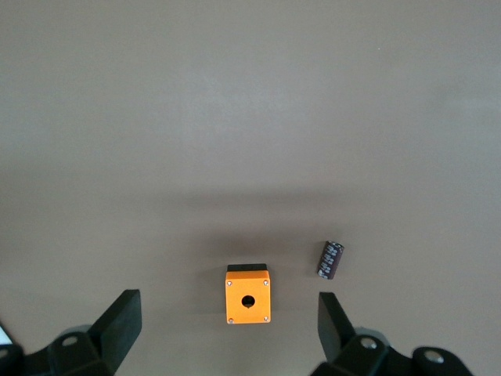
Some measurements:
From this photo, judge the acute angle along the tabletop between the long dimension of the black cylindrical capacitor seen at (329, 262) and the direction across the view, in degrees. 72°.
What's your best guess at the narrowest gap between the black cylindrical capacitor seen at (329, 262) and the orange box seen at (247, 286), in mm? 89 millimetres.
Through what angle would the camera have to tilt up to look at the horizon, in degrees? 81°.
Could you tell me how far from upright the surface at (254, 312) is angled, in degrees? 87°.
